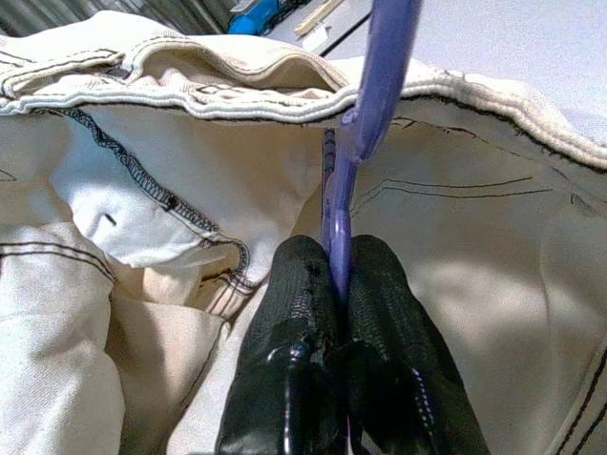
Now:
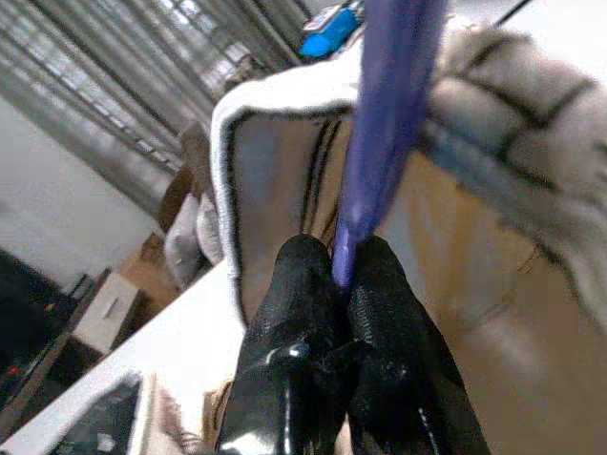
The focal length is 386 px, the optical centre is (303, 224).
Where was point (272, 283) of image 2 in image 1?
on the gripper
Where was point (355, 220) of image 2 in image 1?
moved
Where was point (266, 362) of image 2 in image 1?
on the gripper
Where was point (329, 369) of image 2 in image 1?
on the gripper
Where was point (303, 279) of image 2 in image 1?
on the gripper
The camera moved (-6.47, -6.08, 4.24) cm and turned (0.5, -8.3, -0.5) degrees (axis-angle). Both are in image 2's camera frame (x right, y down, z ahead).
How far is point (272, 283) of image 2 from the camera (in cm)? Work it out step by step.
Same point in image 1: it moves with the camera, so can't triangulate
Depth: about 7.4 cm
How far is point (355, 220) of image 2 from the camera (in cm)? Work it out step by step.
Same point in image 1: it moved, so can't triangulate
Depth: about 7.1 cm
